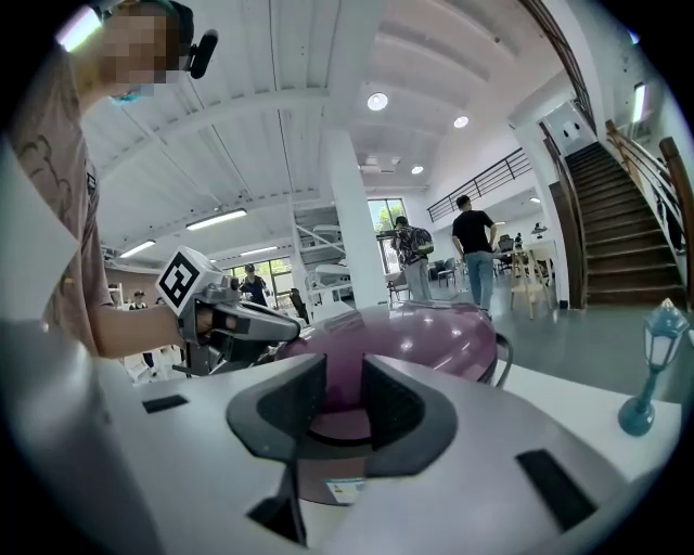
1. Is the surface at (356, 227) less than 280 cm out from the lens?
Yep
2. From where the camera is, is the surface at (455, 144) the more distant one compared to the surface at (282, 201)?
Yep
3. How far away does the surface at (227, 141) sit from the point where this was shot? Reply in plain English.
It's roughly 136 cm from the lens.
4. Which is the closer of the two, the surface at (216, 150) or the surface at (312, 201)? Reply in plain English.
Pretty sure it's the surface at (216, 150).
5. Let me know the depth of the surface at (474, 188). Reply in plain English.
It's 495 cm away.
